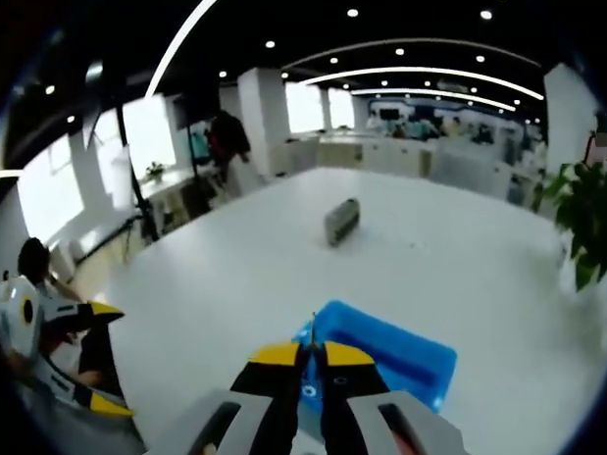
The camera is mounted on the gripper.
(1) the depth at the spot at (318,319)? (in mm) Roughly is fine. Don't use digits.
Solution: two hundred twenty-five millimetres
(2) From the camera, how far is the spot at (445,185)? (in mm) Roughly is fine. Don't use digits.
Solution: seven hundred forty-two millimetres
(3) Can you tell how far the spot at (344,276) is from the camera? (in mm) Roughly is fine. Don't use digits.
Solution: three hundred fifty-eight millimetres
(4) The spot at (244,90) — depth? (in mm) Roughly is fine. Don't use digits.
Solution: three thousand four hundred thirty-seven millimetres
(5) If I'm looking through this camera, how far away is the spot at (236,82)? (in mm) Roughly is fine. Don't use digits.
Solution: three thousand five hundred fifty-two millimetres
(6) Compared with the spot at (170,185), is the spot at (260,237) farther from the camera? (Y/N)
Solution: N
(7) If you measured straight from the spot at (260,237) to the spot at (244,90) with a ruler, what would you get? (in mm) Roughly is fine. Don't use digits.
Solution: four thousand two hundred one millimetres
